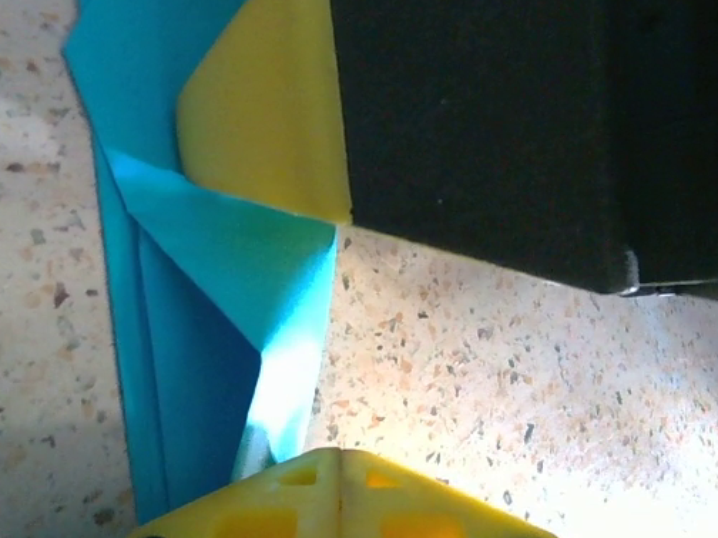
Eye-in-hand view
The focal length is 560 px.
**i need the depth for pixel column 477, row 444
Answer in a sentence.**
From where the picture was taken, pixel column 477, row 444 is about 5.1 inches away.

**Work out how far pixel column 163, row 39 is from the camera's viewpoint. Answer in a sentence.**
Pixel column 163, row 39 lies at roughly 3.7 inches from the camera.

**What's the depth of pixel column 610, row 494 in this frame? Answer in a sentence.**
As far as I can tell, pixel column 610, row 494 is 6.3 inches from the camera.

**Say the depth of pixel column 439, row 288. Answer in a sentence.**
Pixel column 439, row 288 has a depth from the camera of 5.1 inches.

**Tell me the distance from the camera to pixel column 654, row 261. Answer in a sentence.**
The distance from the camera to pixel column 654, row 261 is 2.7 inches.

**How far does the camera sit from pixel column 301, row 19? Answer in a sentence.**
As far as I can tell, pixel column 301, row 19 is 2.6 inches from the camera.

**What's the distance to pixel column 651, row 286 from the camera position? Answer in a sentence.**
From the viewpoint of this photo, pixel column 651, row 286 is 2.9 inches away.

